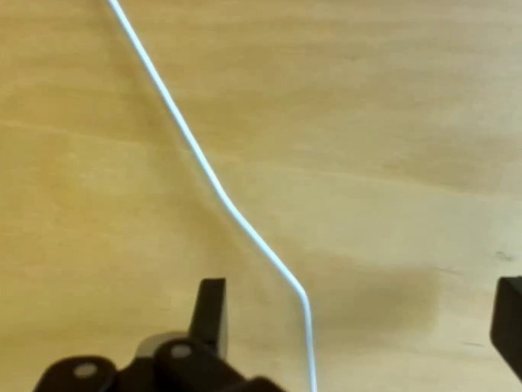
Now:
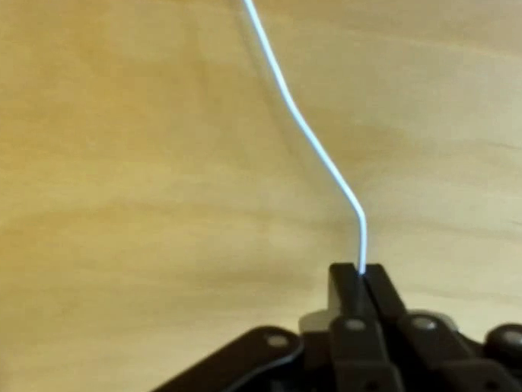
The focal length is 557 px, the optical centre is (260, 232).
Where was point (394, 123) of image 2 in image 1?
[344, 250]
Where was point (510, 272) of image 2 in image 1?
[466, 391]
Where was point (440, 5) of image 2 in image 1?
[381, 146]
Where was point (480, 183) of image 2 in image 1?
[430, 306]
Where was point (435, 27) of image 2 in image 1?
[378, 165]
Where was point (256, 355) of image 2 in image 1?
on the gripper
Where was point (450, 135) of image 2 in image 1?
[397, 261]
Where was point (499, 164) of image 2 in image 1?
[447, 288]
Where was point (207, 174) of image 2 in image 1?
[165, 297]
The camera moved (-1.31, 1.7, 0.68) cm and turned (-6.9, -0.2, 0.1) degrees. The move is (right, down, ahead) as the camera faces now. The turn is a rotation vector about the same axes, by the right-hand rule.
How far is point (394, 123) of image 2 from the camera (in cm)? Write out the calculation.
In image 1: (344, 250)
Lens distortion: small
Without the rotation = (344, 250) rotated by (6.9, 0.2, -0.1) degrees = (346, 183)
Disparity in y = 183 − 123 = 60 px
Pixels from centre = 183 − 232 = -49 px
Depth = (focal length × move down − pixels from centre × move ahead) ÷ disparity = (557 × 1.7 − (-49) × 0.68) ÷ 60 = (946.9 − (-33.32)) ÷ 60 = 980.22 ÷ 60 = 16.3 cm
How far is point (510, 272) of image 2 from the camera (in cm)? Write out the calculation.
In image 1: (466, 391)
Lens distortion: small
Without the rotation = (466, 391) rotated by (6.9, 0.2, -0.1) degrees = (463, 320)
Disparity in y = 320 − 272 = 48 px
Pixels from centre = 320 − 232 = 88 px
Depth = (focal length × move down − pixels from centre × move ahead) ÷ disparity = (557 × 1.7 − 88 × 0.68) ÷ 48 = (946.9 − 59.84) ÷ 48 = 887.06 ÷ 48 = 18.5 cm
